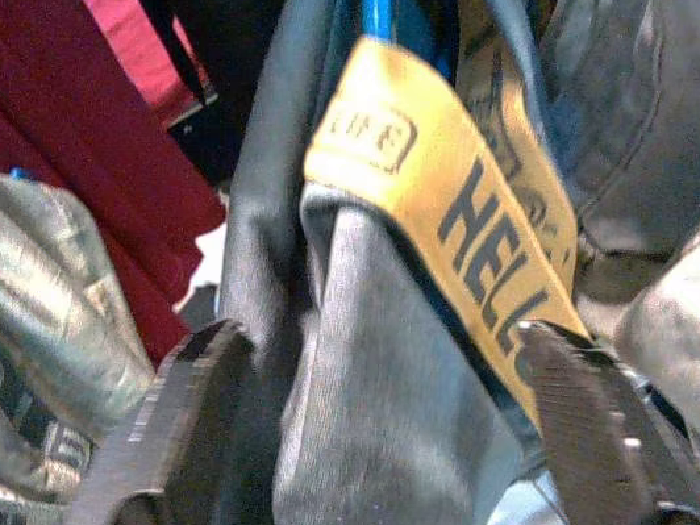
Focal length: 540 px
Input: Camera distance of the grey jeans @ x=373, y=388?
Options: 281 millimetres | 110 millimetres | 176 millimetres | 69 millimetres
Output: 110 millimetres
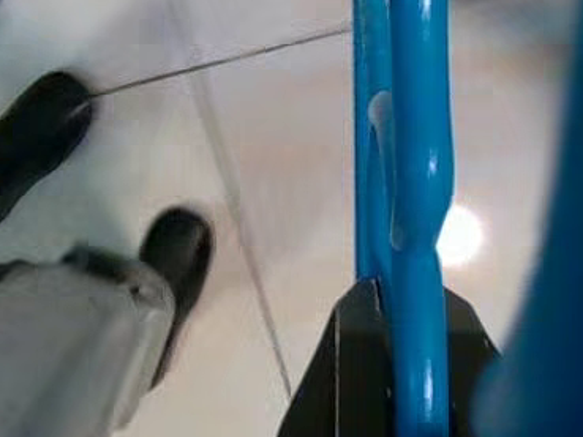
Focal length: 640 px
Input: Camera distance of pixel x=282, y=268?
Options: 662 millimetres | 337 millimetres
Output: 662 millimetres
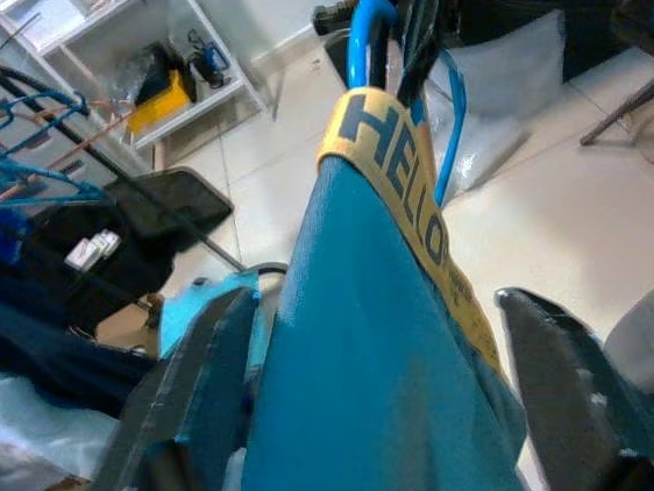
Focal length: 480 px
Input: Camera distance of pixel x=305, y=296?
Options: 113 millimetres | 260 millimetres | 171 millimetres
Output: 113 millimetres
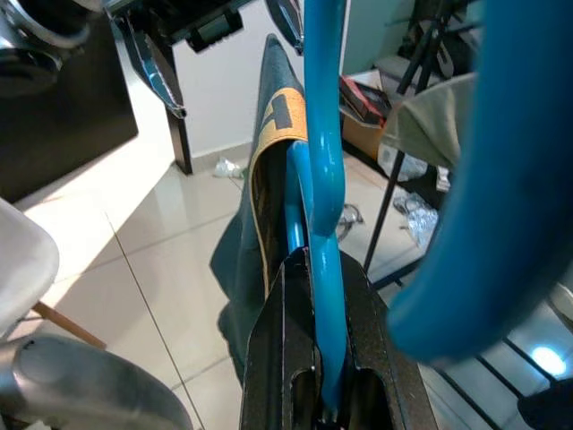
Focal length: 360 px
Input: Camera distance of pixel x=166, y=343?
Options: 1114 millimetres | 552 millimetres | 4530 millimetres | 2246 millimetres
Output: 1114 millimetres
